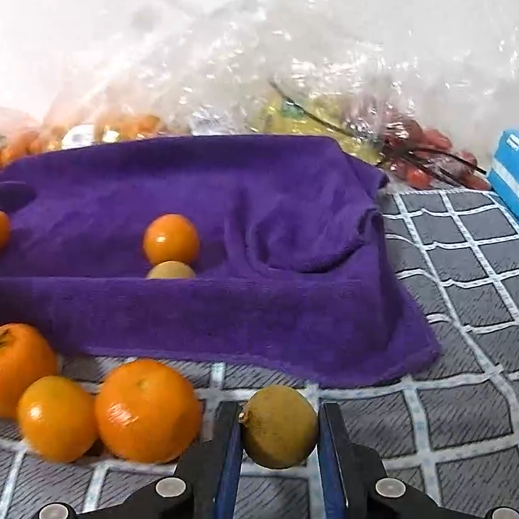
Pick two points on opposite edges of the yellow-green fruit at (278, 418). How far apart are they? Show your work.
True size: about 2.6 cm
Edge pixels: (274, 384), (284, 469)
Size in the image = sqrt((284 - 274)^2 + (469 - 384)^2) = 86 px
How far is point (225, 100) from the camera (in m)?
0.34
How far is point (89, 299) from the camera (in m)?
0.16
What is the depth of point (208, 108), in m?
0.34
